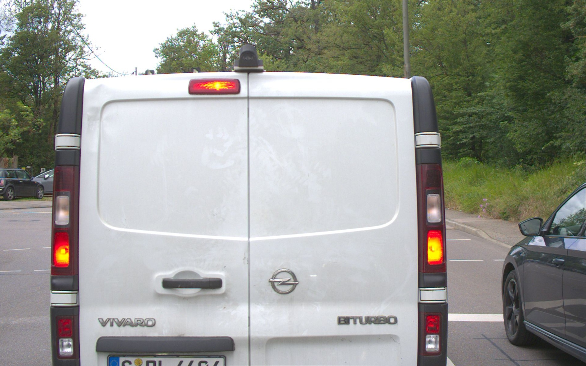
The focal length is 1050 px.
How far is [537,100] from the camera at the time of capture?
110ft

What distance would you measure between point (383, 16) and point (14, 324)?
58096 mm

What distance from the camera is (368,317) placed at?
462cm

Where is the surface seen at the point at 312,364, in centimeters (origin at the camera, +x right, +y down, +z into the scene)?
(9, 81, 462)

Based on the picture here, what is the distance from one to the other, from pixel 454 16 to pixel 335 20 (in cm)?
3626

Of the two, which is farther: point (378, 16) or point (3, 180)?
point (378, 16)

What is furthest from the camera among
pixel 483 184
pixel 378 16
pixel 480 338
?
pixel 378 16

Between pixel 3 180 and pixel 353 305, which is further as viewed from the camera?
pixel 3 180

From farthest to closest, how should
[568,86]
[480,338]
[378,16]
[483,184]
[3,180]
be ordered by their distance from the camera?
[378,16] > [3,180] > [568,86] > [483,184] > [480,338]

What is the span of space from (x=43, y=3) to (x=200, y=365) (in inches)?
2586

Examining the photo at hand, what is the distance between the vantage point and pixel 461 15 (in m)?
41.1

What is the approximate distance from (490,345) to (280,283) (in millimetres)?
4621

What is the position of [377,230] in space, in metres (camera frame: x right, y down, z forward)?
(0.38, 0.22, 4.66)

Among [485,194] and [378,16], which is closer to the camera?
[485,194]

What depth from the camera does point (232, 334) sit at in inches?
180

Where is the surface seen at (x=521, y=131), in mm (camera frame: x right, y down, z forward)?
(8511, -1739, 38688)

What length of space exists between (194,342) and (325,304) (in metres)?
0.62

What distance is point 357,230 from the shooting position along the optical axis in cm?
467

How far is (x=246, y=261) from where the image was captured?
4622 mm

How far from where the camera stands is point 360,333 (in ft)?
15.1

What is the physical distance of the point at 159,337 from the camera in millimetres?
4607

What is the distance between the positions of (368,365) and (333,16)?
74.0 meters

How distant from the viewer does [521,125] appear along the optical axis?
3803cm
